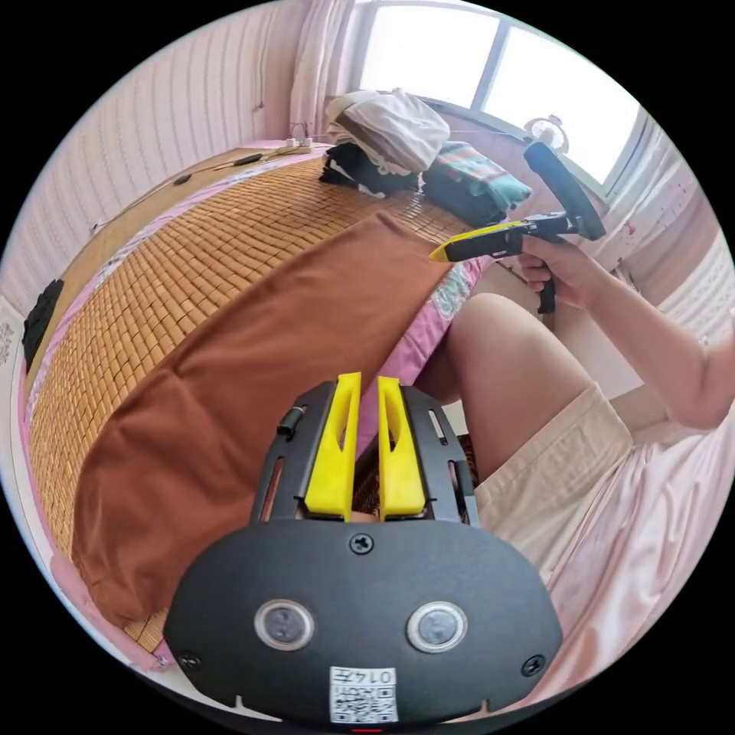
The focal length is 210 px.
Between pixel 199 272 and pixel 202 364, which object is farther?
pixel 199 272

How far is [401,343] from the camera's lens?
1.043ft

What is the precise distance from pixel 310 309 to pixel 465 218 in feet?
2.017

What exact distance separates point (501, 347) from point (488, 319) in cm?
6.0

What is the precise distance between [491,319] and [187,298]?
557mm

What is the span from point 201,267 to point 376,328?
41.7 centimetres

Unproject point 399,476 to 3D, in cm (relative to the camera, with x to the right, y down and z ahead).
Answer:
(1.0, 3.5, 6.9)

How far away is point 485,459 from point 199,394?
39.1cm

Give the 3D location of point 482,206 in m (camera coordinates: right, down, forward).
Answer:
(0.350, -0.522, 0.486)

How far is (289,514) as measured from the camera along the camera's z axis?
0.181 feet

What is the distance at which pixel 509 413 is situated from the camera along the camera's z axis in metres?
0.236

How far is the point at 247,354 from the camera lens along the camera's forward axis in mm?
265

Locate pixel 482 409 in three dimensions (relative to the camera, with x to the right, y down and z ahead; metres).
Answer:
(0.157, 0.048, 0.272)

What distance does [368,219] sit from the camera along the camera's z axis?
443mm

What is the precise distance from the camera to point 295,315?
0.297 m

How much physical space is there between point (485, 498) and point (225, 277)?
1.829 ft

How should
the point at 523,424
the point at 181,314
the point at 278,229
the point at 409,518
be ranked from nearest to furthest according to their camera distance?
the point at 409,518
the point at 523,424
the point at 181,314
the point at 278,229

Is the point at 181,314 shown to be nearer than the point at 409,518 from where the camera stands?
No

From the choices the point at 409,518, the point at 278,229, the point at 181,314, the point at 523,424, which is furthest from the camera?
the point at 278,229

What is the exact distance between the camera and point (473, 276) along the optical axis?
1.558ft

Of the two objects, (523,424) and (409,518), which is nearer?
(409,518)

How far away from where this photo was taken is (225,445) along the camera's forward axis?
218 millimetres

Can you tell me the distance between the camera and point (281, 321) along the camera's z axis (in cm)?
29.1
